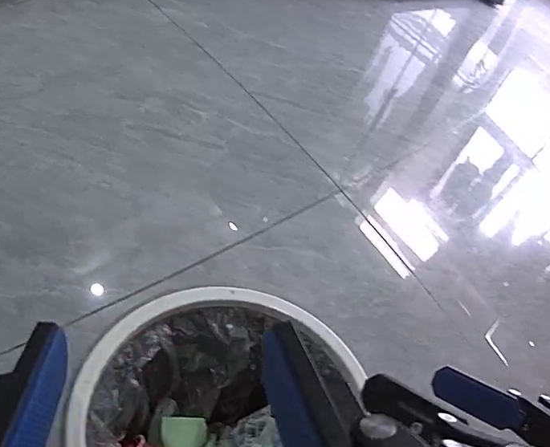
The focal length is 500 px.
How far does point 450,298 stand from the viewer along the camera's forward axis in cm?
87.6

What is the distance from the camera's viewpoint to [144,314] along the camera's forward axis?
1.190ft

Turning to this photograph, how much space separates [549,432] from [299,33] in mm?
1223

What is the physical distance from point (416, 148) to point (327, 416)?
3.597 feet

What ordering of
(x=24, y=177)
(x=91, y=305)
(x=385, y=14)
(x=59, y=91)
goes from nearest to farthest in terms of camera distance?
(x=91, y=305) → (x=24, y=177) → (x=59, y=91) → (x=385, y=14)

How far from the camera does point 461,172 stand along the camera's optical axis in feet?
3.724

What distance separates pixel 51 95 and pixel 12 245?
1.113ft

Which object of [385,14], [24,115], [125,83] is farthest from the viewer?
[385,14]

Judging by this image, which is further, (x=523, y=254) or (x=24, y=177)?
(x=523, y=254)

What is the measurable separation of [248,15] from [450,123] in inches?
24.01

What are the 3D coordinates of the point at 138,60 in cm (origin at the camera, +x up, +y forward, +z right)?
(34.4, 96.5, -27.8)

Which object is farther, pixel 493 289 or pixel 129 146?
pixel 493 289

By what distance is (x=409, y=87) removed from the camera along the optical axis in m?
1.293

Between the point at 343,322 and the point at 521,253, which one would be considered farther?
the point at 521,253

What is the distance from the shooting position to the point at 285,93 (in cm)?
106.5

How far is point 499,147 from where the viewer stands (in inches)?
50.88

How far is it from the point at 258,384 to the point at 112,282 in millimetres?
316

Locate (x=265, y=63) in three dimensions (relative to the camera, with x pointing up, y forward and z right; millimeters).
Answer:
(371, 1112, -14)

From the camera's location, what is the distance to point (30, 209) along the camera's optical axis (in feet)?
2.201

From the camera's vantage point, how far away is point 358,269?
2.740 ft

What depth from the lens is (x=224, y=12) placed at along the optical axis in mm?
1206

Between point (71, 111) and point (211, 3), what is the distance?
586 millimetres

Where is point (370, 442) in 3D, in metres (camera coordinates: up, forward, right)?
(-0.040, 0.084, 0.019)
